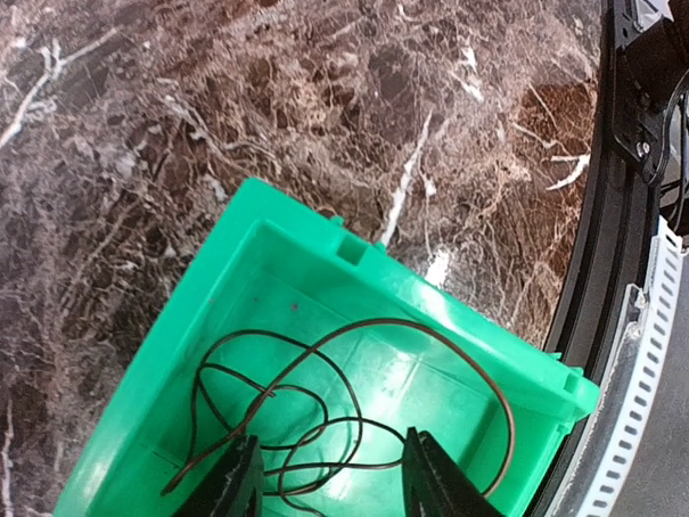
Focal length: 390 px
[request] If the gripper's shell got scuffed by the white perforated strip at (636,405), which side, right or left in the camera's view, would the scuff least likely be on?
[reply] left
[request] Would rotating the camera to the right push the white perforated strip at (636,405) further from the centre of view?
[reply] no
